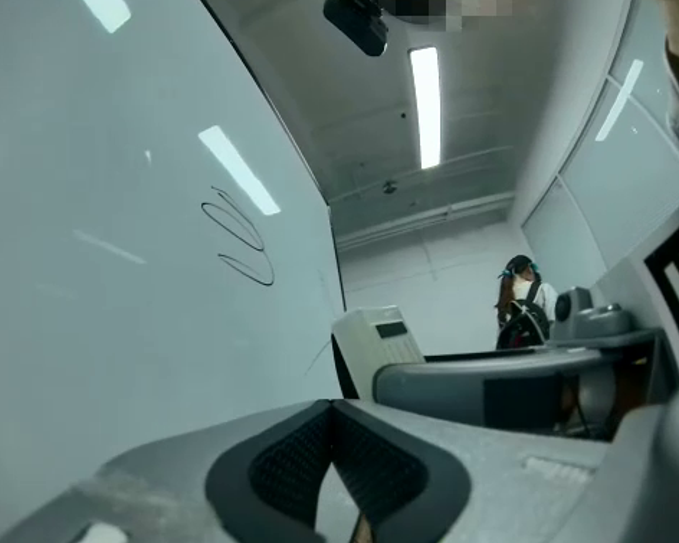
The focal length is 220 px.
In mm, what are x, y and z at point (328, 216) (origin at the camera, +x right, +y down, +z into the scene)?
(-37, -192, 750)

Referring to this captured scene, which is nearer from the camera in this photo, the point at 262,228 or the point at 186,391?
the point at 186,391

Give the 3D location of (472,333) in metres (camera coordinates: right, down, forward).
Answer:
(1.753, 0.786, 2.561)

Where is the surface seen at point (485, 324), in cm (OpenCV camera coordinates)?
(192.3, 67.1, 253.2)

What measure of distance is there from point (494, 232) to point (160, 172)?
142.25 inches

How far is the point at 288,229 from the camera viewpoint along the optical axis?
1.176 feet

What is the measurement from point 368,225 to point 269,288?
3255mm

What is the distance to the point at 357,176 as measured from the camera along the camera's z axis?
3.251m

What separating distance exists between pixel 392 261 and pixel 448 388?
10.607 feet

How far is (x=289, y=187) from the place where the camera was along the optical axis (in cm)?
42.1

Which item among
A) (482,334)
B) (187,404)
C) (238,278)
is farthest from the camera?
(482,334)

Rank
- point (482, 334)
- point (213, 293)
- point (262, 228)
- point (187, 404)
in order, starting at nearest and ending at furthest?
1. point (187, 404)
2. point (213, 293)
3. point (262, 228)
4. point (482, 334)

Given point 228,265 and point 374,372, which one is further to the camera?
point 228,265

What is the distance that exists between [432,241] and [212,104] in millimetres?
3284

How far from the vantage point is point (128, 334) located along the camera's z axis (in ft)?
0.279

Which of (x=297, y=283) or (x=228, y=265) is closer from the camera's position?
(x=228, y=265)

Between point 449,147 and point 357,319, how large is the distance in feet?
11.507

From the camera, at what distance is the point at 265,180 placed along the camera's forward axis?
1.030 ft

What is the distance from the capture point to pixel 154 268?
0.113m

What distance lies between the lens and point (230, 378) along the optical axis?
0.151 metres

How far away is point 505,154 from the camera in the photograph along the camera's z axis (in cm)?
244.4

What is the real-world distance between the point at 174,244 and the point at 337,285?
0.487 metres

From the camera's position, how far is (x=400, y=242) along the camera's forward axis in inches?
128.24
